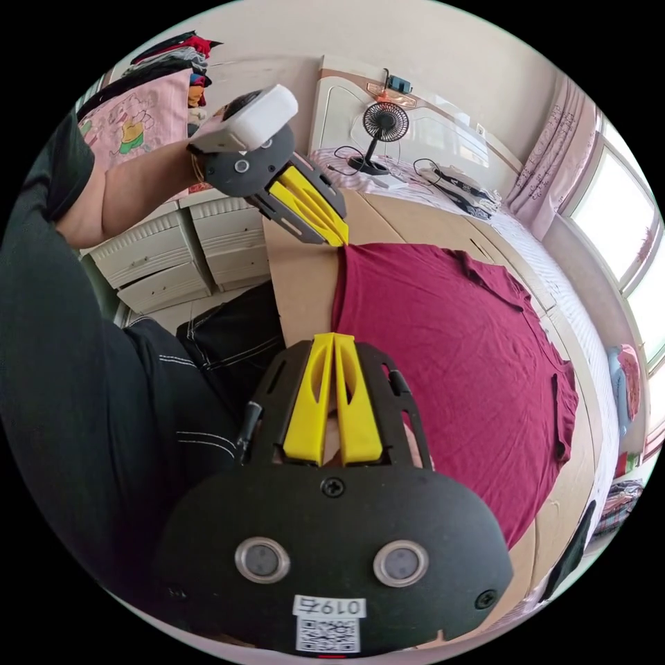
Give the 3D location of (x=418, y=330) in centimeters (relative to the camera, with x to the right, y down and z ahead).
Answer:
(11.9, -0.8, 25.6)

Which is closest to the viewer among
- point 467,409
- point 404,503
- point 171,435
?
point 404,503

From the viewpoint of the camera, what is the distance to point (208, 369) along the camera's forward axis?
0.809 feet

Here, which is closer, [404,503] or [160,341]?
[404,503]

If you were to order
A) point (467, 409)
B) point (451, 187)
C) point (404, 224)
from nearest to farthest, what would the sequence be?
point (467, 409) → point (404, 224) → point (451, 187)

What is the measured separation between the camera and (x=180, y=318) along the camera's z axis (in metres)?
0.971

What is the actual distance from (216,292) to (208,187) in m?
0.678

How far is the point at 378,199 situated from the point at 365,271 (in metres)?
0.385

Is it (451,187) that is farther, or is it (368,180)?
(451,187)

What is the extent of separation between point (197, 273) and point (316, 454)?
117.0 centimetres

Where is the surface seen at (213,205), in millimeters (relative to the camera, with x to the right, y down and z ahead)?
(-511, -558, 623)

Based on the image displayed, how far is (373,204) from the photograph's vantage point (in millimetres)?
465

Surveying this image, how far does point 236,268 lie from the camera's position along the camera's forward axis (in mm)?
977

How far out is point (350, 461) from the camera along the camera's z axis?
0.058 m

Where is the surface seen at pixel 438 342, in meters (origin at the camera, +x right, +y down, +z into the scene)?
(0.150, 0.009, 0.252)

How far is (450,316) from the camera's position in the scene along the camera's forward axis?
0.281 m

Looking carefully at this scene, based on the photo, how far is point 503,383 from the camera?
23.7 cm

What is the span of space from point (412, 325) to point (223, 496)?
0.883 feet

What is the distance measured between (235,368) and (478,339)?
38.5cm

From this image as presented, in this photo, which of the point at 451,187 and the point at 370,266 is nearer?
the point at 370,266

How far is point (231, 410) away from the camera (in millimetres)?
233

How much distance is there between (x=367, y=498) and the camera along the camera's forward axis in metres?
0.041

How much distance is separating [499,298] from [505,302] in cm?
2.3
